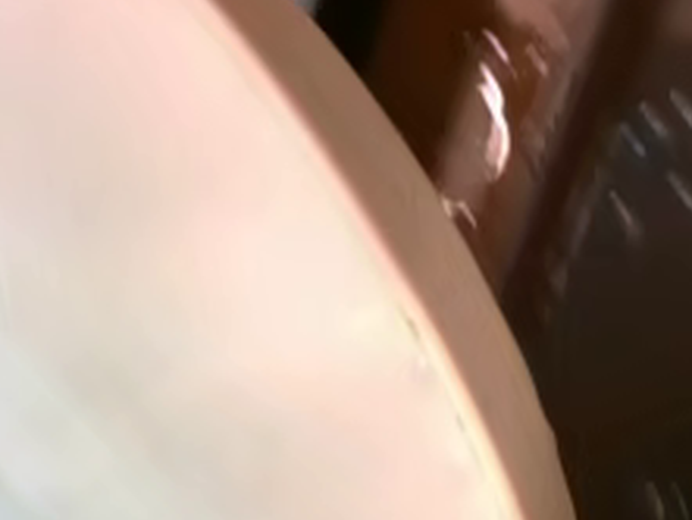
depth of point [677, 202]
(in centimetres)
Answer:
22.7 centimetres
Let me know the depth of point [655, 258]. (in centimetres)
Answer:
22.9 centimetres
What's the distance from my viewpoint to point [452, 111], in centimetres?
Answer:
25.3 centimetres
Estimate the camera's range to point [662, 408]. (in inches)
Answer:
8.9 inches
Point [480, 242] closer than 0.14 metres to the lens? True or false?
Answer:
false
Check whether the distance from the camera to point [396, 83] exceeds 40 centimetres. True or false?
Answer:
false
